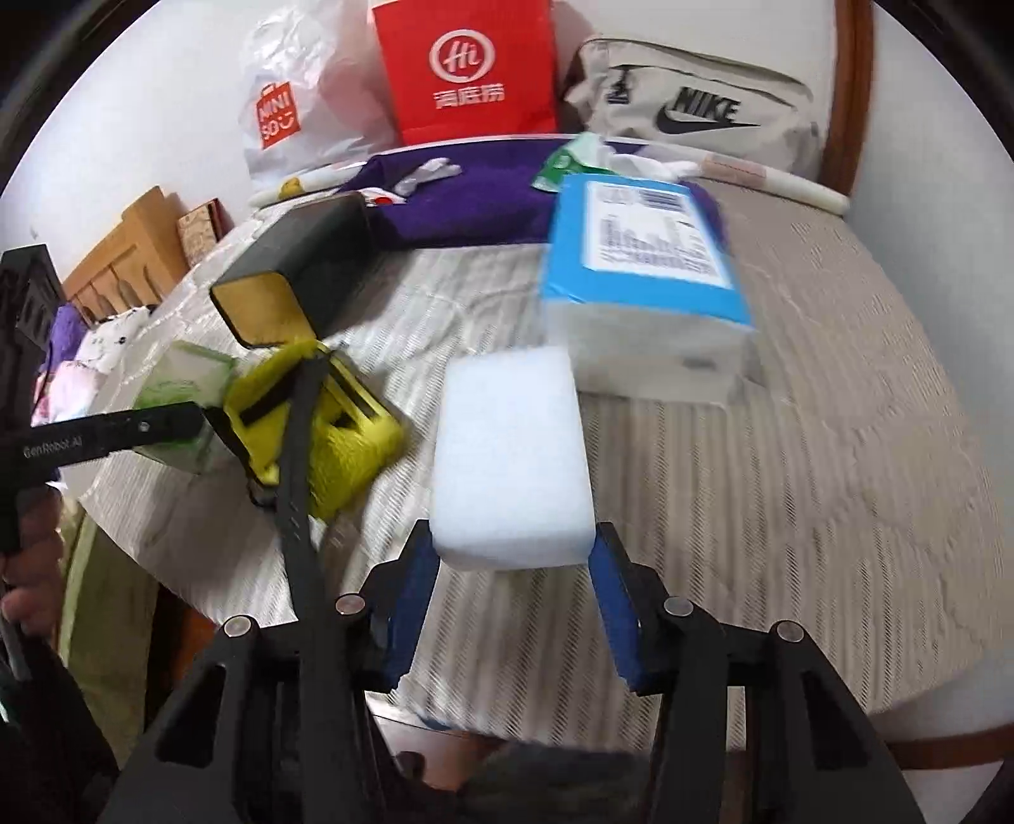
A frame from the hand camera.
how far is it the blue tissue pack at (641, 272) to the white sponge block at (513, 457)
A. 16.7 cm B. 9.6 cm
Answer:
B
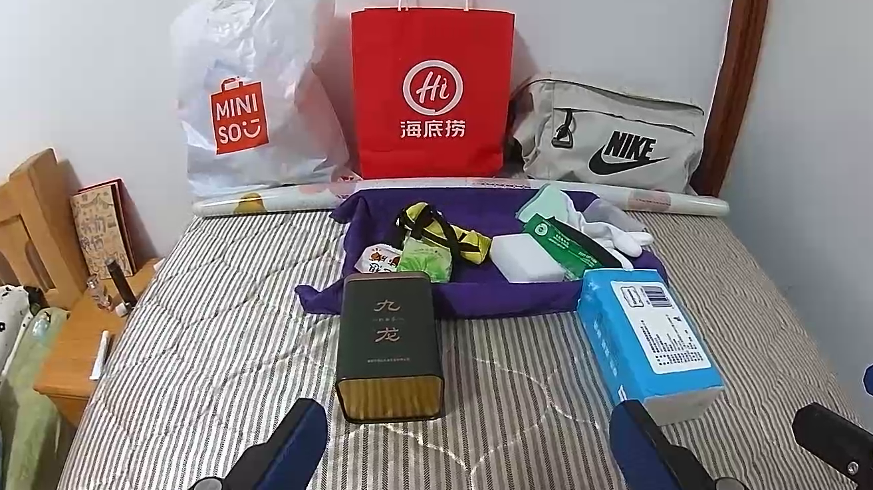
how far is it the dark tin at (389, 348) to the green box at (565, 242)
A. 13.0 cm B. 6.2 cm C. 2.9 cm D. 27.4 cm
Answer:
D
